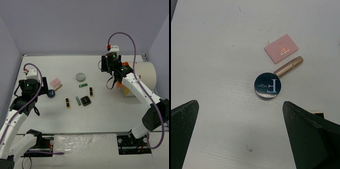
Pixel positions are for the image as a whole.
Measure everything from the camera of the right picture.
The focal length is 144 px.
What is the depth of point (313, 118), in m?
0.096
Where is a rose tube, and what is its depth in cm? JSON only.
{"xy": [288, 66], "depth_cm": 35.2}
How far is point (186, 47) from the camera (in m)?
0.397
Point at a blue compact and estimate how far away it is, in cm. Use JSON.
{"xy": [267, 86], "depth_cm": 33.7}
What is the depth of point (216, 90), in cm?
36.8
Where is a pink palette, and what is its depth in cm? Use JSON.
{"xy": [281, 48], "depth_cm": 37.2}
